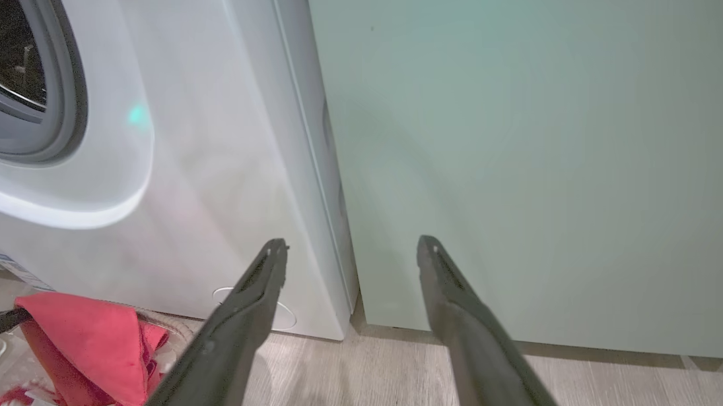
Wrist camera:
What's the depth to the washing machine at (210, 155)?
~23.0 centimetres

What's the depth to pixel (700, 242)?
~22.4 centimetres

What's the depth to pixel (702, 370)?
~40.2 centimetres

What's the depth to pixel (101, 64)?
~21.1 centimetres

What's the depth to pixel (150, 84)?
~19.4 centimetres

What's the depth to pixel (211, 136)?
~21.6 centimetres

